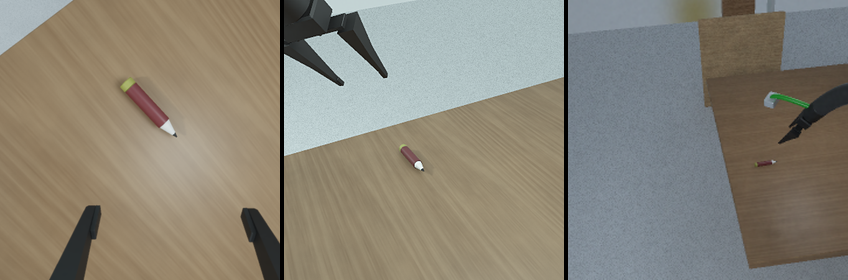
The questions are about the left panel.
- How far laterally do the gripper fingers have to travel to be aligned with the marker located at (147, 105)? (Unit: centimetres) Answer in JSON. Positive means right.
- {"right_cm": -1.6}
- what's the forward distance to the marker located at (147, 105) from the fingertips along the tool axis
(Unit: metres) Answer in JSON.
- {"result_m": 0.196}
